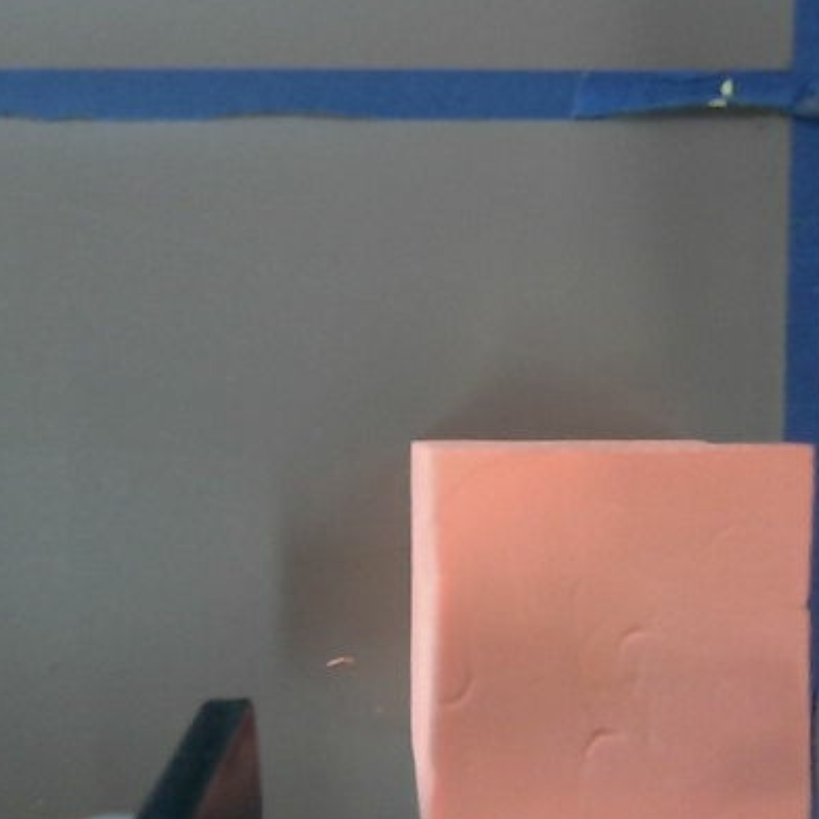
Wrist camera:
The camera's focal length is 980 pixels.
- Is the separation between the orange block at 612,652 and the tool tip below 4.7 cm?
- yep
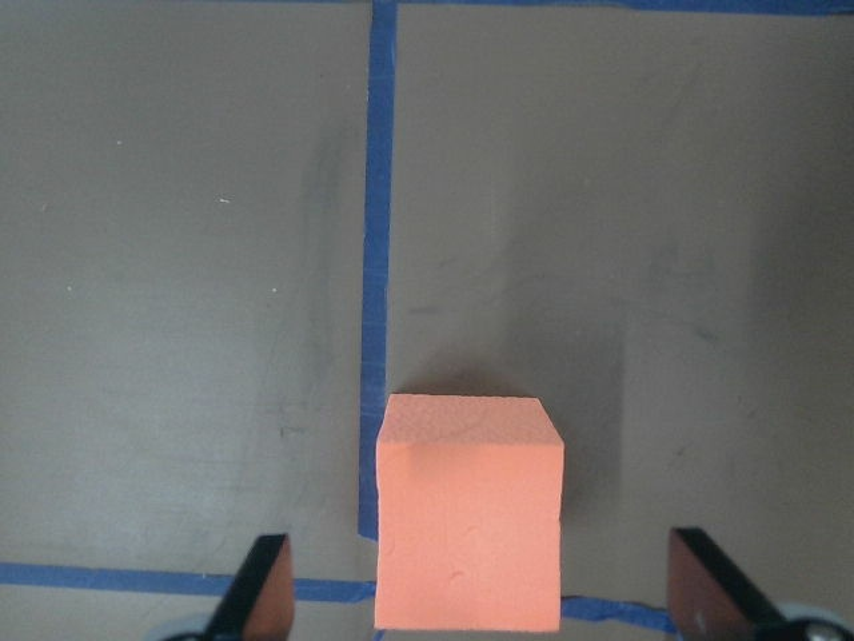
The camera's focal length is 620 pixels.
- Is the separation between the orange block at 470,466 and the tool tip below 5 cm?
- yep
